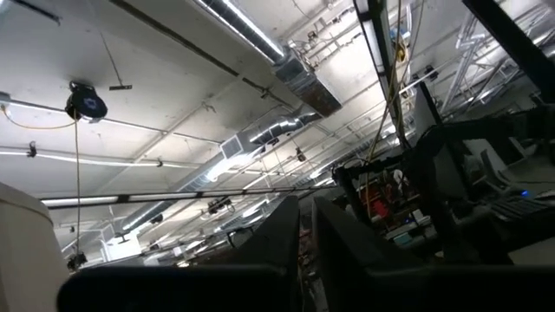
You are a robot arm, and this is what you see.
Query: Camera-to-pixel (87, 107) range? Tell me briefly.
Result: About 2.27 m.
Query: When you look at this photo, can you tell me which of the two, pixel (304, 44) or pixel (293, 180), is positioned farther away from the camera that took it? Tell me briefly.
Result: I'd go with pixel (293, 180).
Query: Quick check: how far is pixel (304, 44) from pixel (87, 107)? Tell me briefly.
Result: Straight line: 2.08 m.
